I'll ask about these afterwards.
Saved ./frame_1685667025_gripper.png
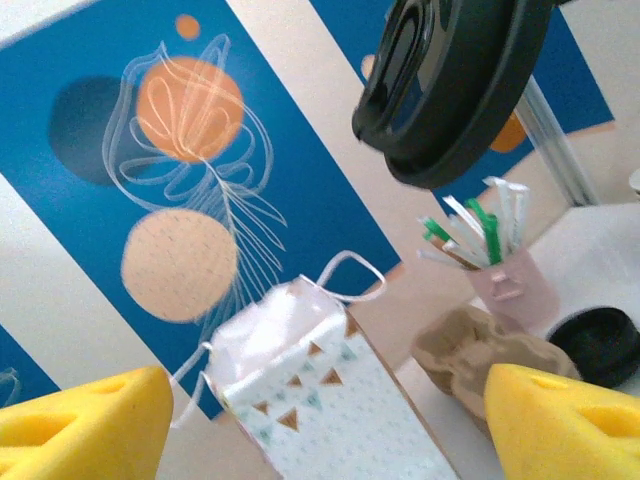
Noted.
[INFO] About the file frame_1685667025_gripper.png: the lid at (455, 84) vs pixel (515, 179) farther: pixel (515, 179)
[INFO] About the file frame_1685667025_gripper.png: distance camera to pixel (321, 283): 0.667m
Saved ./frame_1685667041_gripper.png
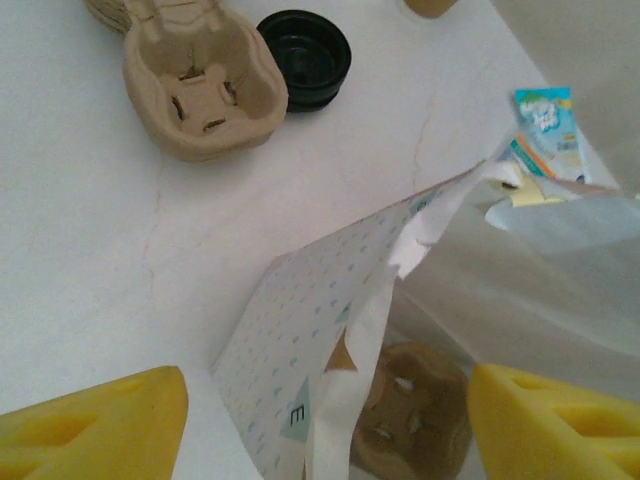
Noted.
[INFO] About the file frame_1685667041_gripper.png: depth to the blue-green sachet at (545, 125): 0.495m
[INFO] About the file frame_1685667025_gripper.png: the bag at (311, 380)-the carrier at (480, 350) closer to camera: the bag
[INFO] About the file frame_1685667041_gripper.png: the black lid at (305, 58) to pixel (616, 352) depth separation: 0.196m
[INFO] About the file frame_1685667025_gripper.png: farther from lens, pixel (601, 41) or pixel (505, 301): pixel (601, 41)
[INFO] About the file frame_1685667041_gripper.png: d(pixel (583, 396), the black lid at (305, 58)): 0.364m
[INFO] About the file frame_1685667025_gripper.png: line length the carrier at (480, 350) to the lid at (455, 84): 0.408m
